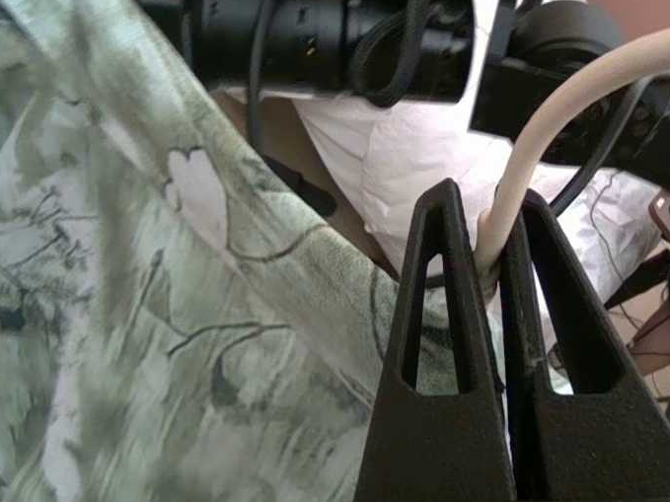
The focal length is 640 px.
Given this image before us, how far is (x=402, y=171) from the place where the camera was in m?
1.28

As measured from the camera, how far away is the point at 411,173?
4.162 ft

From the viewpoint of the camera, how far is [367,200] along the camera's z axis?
1387 mm

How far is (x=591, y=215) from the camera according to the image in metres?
1.35

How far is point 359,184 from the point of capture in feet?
4.60
